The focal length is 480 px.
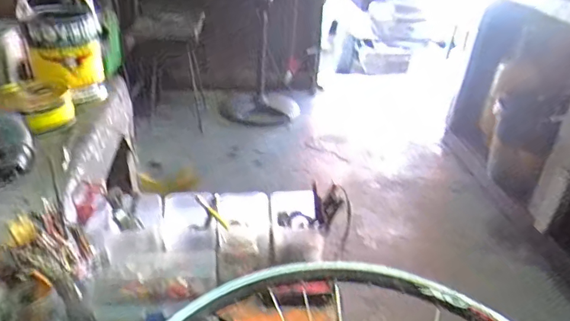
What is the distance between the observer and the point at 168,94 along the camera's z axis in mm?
2274

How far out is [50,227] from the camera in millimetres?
694

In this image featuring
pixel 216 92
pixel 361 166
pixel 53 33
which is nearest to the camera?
pixel 53 33

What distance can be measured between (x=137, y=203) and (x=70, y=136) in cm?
32.6

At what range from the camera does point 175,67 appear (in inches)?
86.55

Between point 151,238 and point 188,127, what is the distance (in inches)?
63.33

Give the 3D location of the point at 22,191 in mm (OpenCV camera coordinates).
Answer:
(-462, 55, 837)

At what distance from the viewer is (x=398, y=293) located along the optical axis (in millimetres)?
624

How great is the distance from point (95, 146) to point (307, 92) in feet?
6.01

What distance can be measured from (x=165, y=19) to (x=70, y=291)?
1668mm

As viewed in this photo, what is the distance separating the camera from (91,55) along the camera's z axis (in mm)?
1160

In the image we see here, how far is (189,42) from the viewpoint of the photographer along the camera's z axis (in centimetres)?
211.2

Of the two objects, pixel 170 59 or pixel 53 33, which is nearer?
pixel 53 33

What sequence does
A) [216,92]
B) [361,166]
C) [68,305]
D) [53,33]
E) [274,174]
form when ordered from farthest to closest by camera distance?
1. [216,92]
2. [361,166]
3. [274,174]
4. [53,33]
5. [68,305]

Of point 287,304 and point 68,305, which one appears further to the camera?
point 287,304

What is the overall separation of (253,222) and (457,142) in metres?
1.58

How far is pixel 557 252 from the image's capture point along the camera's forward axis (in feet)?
5.27

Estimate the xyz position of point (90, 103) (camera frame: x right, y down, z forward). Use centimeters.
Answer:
(-47.3, -13.8, 116.0)

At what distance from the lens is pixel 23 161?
869mm

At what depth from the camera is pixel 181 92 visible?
225.5cm

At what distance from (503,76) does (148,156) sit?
1675mm

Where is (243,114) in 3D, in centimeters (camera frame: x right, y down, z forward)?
(-22.1, -24.6, 255.6)

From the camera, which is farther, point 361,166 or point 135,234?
point 361,166
